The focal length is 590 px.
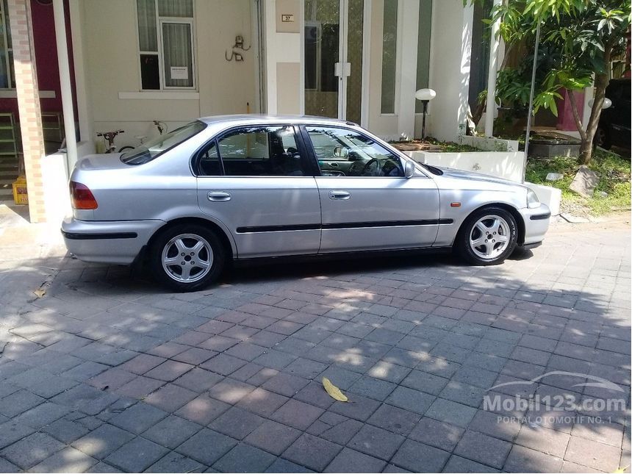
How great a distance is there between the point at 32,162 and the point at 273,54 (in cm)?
407

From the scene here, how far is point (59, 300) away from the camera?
5449 mm

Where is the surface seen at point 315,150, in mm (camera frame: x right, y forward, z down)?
(-4, 5883, -862)

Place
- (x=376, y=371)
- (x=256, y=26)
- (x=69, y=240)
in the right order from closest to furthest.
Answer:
(x=376, y=371) → (x=69, y=240) → (x=256, y=26)

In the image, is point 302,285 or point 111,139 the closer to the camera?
point 302,285

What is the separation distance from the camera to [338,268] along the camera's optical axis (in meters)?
6.39

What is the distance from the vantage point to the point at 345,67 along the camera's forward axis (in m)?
10.9

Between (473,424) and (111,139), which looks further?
(111,139)

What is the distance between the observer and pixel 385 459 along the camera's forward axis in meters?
3.04

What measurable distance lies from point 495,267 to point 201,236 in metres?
3.15

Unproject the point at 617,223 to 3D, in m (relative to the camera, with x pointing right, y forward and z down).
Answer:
(4.44, 8.72, -0.21)

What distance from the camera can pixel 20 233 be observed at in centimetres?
751

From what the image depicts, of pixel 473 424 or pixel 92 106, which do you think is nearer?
pixel 473 424

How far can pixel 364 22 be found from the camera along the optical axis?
10914 millimetres

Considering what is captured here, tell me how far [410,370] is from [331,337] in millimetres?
741

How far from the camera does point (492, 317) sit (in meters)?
4.94

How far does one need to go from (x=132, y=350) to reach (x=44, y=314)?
127cm

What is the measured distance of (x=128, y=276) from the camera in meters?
6.12

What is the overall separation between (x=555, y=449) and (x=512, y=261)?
149 inches

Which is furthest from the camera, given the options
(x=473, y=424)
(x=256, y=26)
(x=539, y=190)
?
(x=256, y=26)

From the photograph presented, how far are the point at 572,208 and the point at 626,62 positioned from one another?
3557 millimetres

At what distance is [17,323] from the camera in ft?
16.1

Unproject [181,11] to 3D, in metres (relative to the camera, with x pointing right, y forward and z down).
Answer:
(-2.61, 11.52, -4.39)
